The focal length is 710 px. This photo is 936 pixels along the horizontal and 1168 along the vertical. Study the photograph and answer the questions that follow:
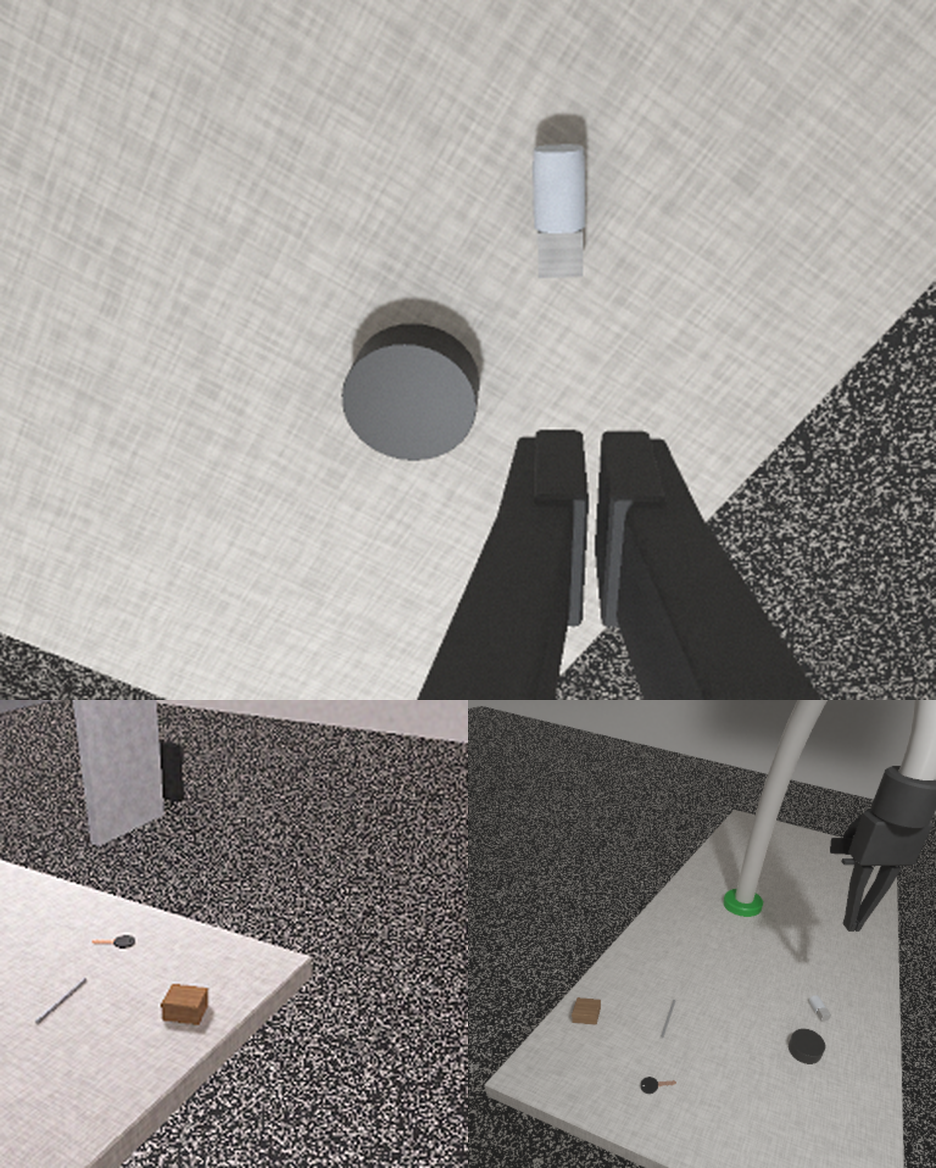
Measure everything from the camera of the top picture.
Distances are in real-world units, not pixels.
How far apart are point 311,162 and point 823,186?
0.189 metres

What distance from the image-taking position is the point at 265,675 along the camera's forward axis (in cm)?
38.8

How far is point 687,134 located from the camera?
0.825 ft

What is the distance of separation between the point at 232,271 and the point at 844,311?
0.796 feet

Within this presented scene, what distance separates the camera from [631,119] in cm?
25.1

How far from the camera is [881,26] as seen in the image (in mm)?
231

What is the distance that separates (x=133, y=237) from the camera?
287 mm

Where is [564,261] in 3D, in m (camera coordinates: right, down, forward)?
(0.036, -0.033, 0.259)

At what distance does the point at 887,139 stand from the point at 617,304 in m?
0.113

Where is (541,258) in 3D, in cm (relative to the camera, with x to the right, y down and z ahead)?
(2.7, -3.4, 26.0)

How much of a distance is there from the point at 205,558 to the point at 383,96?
0.776 ft

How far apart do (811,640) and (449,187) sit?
1.581 m

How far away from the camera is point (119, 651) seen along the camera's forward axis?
38.7 centimetres

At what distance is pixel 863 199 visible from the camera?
0.256m

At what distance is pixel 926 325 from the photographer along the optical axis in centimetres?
116.0

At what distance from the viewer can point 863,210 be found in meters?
0.257

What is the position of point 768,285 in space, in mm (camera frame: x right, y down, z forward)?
(118, -26, 273)
